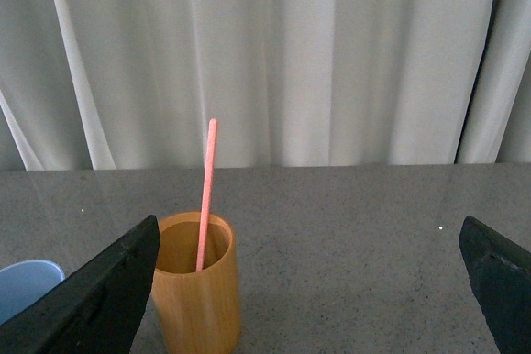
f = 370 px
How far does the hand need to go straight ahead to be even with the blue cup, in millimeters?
142 mm
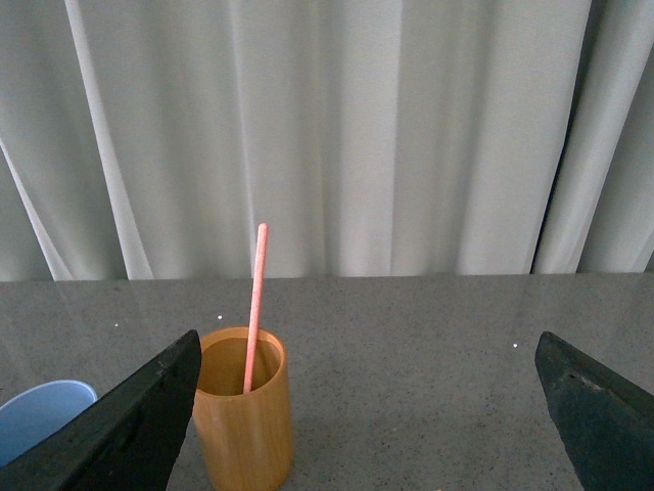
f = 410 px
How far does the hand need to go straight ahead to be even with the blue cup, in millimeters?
140 mm
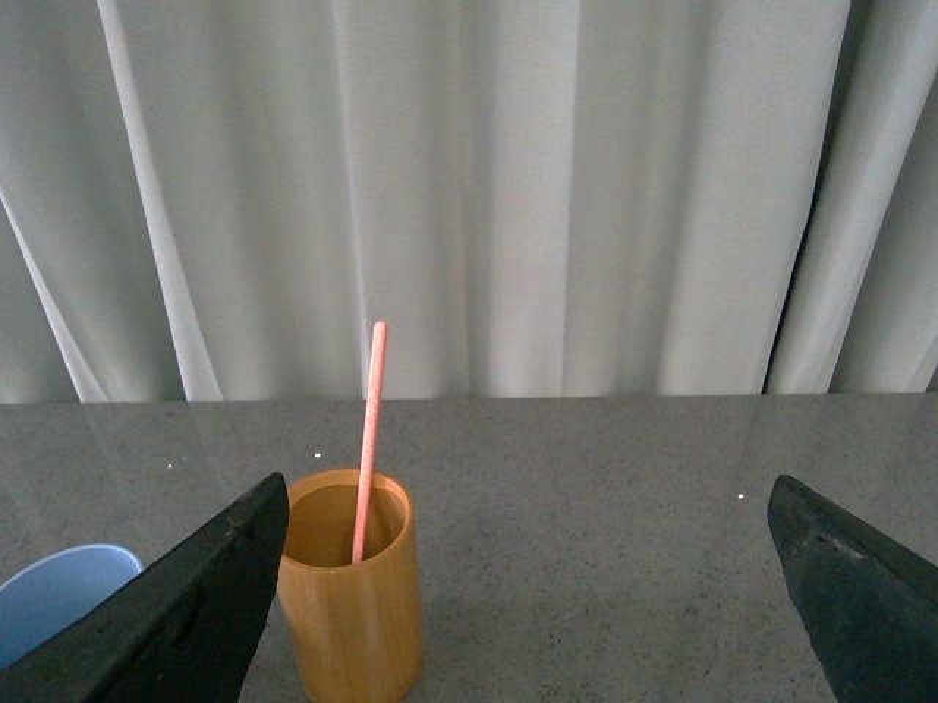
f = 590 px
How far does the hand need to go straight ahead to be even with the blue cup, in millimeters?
143 mm
